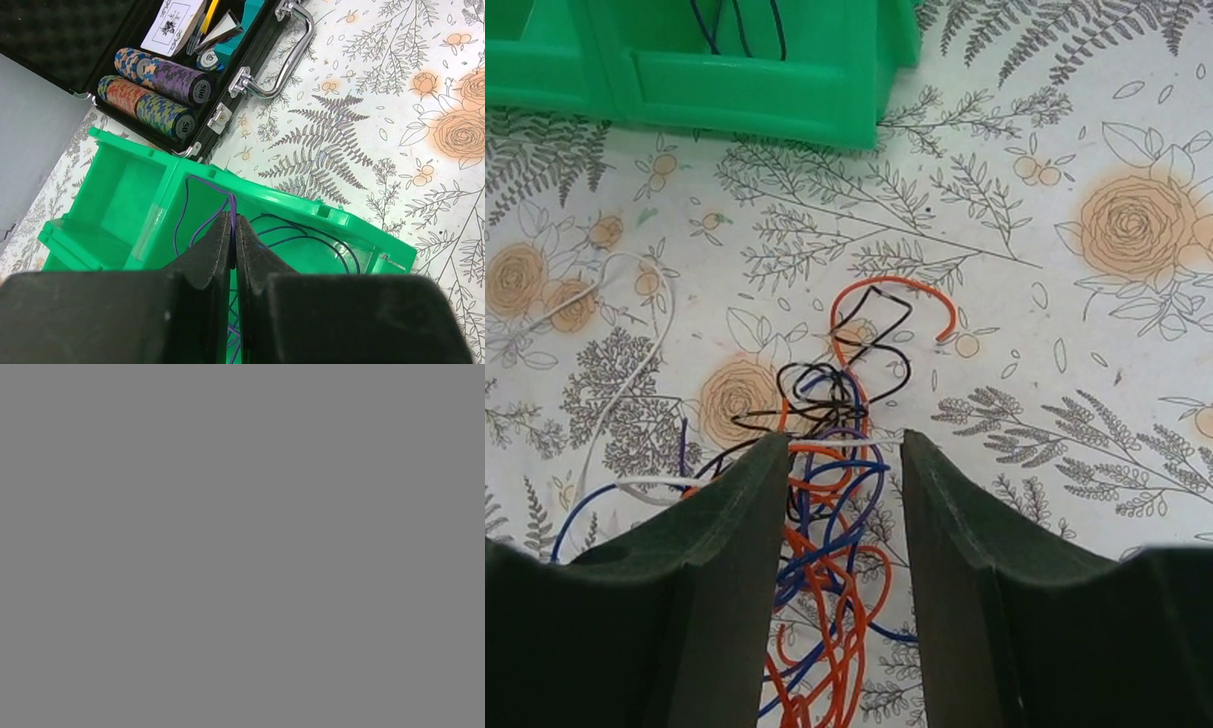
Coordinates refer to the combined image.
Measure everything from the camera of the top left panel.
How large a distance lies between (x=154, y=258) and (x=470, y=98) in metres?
0.284

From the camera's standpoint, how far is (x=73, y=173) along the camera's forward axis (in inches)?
17.61

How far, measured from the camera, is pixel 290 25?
1.096 feet

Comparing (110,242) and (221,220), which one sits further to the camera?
(110,242)

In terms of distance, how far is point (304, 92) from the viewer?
30.4 cm

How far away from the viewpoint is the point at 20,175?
45.7cm

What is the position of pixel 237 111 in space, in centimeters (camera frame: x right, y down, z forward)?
(0.2, -8.2, 33.5)

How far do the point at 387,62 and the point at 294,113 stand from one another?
96mm

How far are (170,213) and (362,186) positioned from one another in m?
0.164

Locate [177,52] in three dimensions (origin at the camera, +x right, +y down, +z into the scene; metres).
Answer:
(-0.076, -0.169, 0.378)

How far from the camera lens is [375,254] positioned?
0.197 meters

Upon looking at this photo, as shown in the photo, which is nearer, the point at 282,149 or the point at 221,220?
the point at 221,220

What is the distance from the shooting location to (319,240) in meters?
0.250

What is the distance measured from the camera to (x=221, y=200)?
29.4 cm

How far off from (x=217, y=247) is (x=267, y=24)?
11.26 inches

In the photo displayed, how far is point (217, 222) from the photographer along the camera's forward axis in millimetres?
127

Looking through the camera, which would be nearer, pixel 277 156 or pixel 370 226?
pixel 370 226
